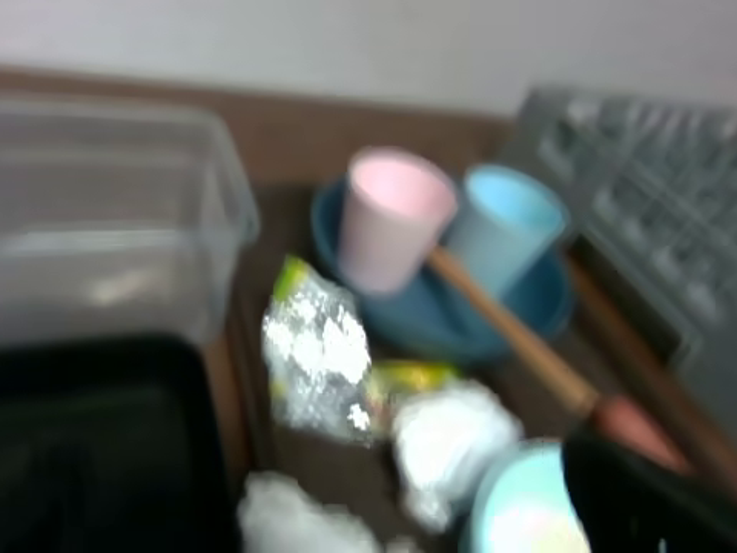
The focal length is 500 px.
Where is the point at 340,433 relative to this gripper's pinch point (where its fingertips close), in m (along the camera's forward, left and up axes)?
(0.199, 0.008, -0.059)

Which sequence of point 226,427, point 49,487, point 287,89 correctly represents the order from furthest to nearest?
point 287,89 > point 226,427 > point 49,487

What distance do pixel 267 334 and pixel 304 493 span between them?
9.5 centimetres

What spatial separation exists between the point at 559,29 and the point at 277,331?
0.613 meters

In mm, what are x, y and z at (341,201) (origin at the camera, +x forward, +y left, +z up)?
(409, 23, 61)

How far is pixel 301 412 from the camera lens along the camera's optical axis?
28.7 centimetres

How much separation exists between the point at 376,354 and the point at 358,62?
0.421 meters

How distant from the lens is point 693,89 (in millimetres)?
855

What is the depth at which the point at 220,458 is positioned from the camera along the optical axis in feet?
0.749

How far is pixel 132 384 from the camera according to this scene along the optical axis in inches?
10.67

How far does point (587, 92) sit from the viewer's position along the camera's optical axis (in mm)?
601

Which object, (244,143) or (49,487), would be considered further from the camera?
(244,143)

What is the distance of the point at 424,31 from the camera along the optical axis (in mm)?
623

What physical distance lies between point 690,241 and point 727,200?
308 millimetres

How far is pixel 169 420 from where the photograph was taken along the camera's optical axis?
0.880ft

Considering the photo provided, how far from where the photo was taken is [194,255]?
24.8cm

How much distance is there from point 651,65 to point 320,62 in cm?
52.3

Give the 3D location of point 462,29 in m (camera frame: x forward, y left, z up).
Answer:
(0.640, -0.117, 0.311)

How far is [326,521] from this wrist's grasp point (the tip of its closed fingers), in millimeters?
152

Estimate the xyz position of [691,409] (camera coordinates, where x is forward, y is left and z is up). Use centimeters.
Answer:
(40.6, -24.9, -10.3)

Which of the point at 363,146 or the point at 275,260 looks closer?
the point at 275,260

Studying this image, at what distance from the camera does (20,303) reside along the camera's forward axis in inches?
9.13

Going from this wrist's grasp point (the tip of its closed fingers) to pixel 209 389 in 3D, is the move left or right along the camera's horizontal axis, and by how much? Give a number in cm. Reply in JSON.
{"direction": "left", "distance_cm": 7.1}

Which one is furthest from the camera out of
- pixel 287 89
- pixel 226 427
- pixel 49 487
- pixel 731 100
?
pixel 731 100

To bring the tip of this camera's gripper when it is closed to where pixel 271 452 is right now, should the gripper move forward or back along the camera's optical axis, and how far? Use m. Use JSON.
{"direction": "forward", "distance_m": 0.177}

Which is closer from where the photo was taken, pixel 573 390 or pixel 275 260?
pixel 573 390

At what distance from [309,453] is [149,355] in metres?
0.104
